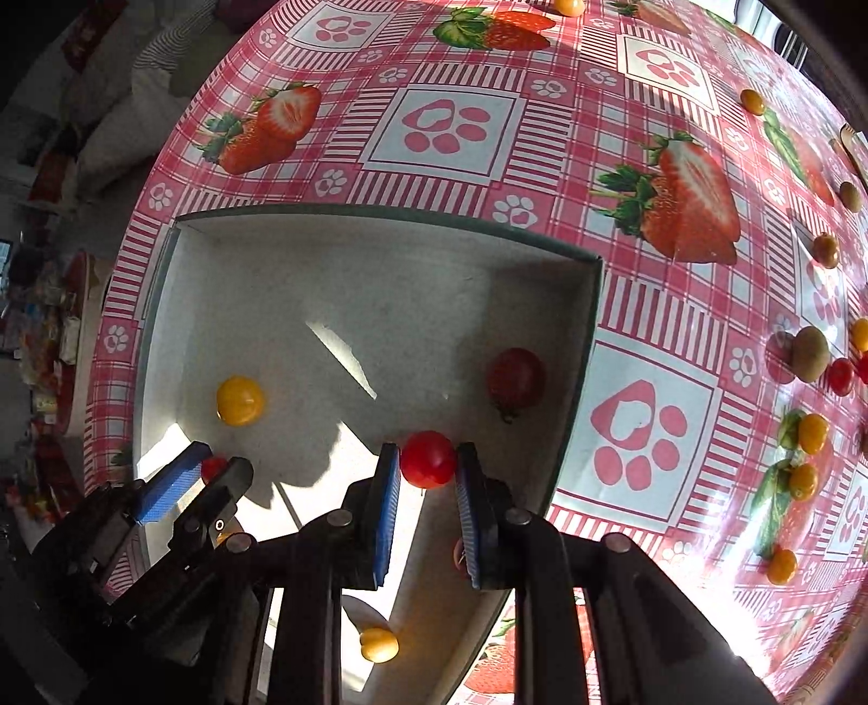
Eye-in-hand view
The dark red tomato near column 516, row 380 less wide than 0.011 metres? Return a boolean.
False
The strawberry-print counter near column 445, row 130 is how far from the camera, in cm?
14.2 centimetres.
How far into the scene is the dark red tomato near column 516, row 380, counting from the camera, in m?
0.111 metres.
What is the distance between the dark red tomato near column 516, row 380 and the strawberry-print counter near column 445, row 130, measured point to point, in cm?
13.4 centimetres.
